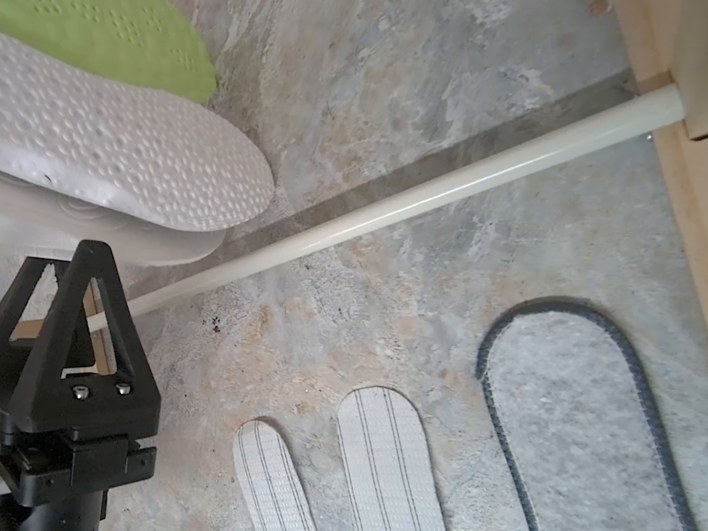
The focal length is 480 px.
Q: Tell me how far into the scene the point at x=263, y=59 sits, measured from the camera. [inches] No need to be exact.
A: About 13 in
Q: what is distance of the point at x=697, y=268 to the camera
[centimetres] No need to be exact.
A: About 24 cm
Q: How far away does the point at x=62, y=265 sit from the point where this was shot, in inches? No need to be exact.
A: About 9 in
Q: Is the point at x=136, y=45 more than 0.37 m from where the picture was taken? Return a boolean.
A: False
